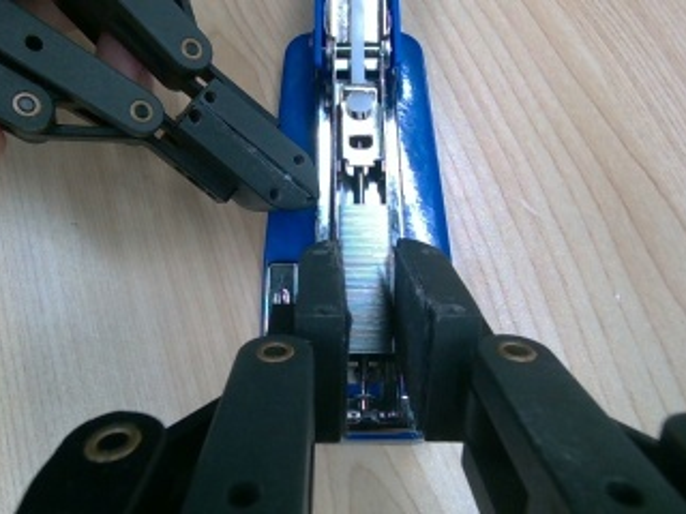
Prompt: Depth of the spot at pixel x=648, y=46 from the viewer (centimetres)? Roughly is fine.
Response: 18 centimetres.

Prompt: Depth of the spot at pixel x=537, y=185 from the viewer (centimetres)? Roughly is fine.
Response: 16 centimetres.

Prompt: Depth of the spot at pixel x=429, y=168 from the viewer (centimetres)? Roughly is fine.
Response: 15 centimetres.

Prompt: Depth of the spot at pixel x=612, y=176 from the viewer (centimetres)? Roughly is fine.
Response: 16 centimetres.

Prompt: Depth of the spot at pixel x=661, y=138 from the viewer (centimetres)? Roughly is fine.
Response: 17 centimetres.

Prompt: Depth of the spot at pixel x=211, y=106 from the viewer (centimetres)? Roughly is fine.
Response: 11 centimetres.

